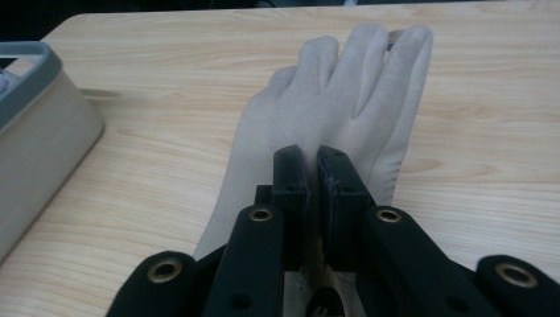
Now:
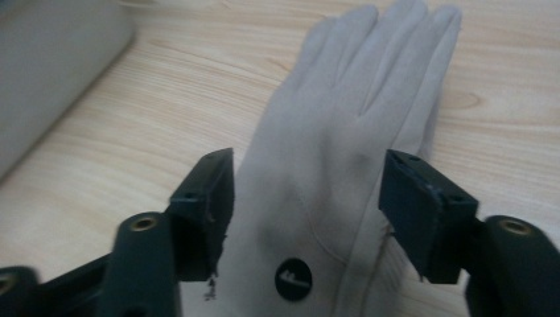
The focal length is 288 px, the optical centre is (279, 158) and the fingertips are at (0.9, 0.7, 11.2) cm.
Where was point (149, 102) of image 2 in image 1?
[122, 185]
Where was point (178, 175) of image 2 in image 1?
[155, 245]
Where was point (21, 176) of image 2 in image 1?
[11, 266]
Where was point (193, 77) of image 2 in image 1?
[158, 160]
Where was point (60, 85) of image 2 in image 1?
[43, 181]
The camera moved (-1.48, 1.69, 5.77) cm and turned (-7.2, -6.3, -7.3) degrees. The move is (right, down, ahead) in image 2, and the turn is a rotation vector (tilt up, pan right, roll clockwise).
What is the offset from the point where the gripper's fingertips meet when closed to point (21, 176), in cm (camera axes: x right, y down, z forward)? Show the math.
In image 1: (11, 266)
Lens distortion: small
Without the rotation = (11, 266) rotated by (7.2, 6.3, 7.3) degrees = (64, 190)
Disparity in x = 64 − 21 = 43 px
Pixels from centre = 64 − 279 = -215 px
Depth = (focal length × move right − pixels from centre × move ahead) ÷ disparity = (288 × (-1.48) − (-215) × 5.77) ÷ 43 = (-426.24 − (-1240.55)) ÷ 43 = 814.31 ÷ 43 = 18.9 cm
Right of the camera ≈ -17.1 cm
Down from the camera ≈ 1.2 cm
From the fingertips = (right, down, depth) − fingertips = (-17.1, 1.2, 18.9) − (0.9, 0.7, 11.2) = (-18.0, 0.5, 7.7) cm
Would the fingertips close on that exact spot? no
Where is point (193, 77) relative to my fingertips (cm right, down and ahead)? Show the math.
In image 1: (158, 160)
Lens distortion: small
Without the rotation = (158, 160) rotated by (7.2, 6.3, 7.3) degrees = (196, 111)
Disparity in y = 111 − 77 = 34 px
Pixels from centre = 111 − 158 = -47 px
Depth = (focal length × move down − pixels from centre × move ahead) ÷ disparity = (288 × 1.69 − (-47) × 5.77) ÷ 34 = (486.72 − (-271.19)) ÷ 34 = 757.91 ÷ 34 = 22.3 cm
Right of the camera = (x − centre x) × depth ÷ focal length = (193 − 279) × 22.3 ÷ 288 = -6.7 cm
Down from the camera = (y − centre y) × depth ÷ focal length = (77 − 158) × 22.3 ÷ 288 = -6.3 cm
From the fingertips = (right, down, depth) − fingertips = (-6.7, -6.3, 22.3) − (0.9, 0.7, 11.2) = (-7.6, -7.0, 11.1) cm
Would the fingertips close on that exact spot? no
